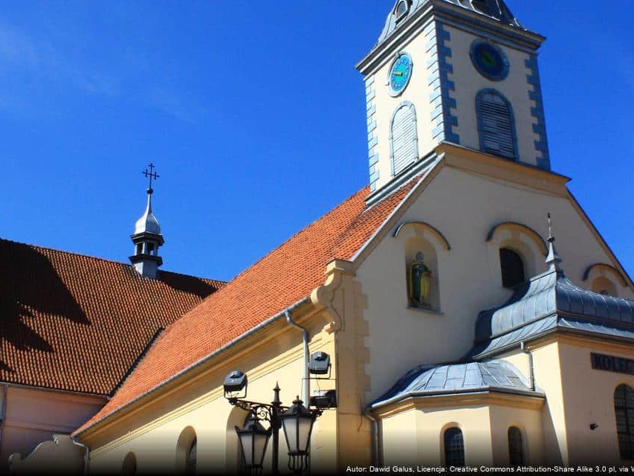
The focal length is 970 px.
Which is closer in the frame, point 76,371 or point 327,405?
point 327,405

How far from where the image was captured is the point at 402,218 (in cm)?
1928

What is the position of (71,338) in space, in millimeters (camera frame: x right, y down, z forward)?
(-7448, 3058, 29488)

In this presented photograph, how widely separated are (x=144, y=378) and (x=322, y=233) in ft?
21.2

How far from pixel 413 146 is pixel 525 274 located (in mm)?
3856

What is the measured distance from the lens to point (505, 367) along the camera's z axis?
56.7 ft

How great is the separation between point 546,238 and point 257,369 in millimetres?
6765

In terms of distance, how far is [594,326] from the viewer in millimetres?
16992

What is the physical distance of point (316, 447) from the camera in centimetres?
1705

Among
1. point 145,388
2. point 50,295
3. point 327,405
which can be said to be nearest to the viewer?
point 327,405

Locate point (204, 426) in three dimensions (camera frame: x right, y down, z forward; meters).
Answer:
(-2.43, 4.09, 21.09)

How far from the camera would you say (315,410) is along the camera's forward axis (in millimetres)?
13633

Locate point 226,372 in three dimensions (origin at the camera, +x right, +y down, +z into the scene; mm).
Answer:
(-1938, 2868, 20782)

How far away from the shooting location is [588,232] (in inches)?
855

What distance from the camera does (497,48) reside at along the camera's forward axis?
23.1 meters

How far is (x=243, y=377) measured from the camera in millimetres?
15257

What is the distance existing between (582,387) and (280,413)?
5.55 metres

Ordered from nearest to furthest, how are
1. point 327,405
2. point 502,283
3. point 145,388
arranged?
point 327,405 < point 502,283 < point 145,388

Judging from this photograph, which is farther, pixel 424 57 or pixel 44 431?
pixel 44 431

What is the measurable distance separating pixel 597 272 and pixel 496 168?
3157 mm

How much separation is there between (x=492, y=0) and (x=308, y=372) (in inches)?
450

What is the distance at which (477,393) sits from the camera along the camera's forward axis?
1593cm
